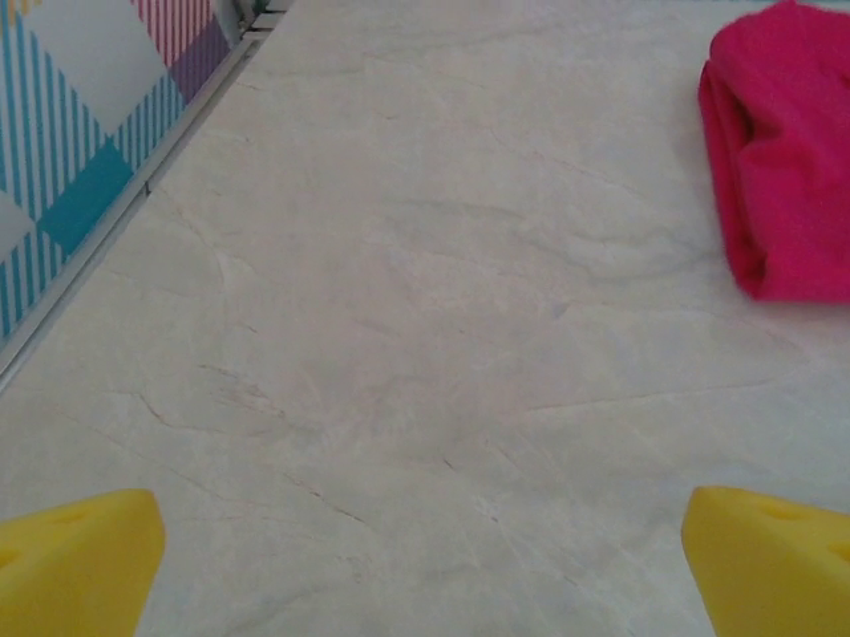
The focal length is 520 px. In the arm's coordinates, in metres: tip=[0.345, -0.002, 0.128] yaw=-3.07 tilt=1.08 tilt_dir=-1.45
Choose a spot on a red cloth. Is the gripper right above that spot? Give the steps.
Red cloth: at (774, 85)
Going straight down, the gripper lands at: (447, 601)
Offset right in the picture ≈ 0.172 m
Offset up in the picture ≈ 0.214 m
Picture right, in the arm's axes = (cos(yaw), sin(yaw)) = (cos(-3.07), sin(-3.07)) = (-0.997, -0.072)
Picture up, in the arm's axes = (-sin(yaw), cos(yaw)) = (0.072, -0.997)
Move = offset right * picture right + offset up * picture up = 0.172 * (-0.997, -0.072) + 0.214 * (0.072, -0.997) = (-0.156, -0.226) m
Goal = tip + move = (0.345, -0.002) + (-0.156, -0.226) = (0.189, -0.228) m
Distance to move = sqrt((-0.156)^2 + (-0.226)^2) = 0.275 m
Lined up (within 0.02 m)? 0.275 >= 0.02, so no
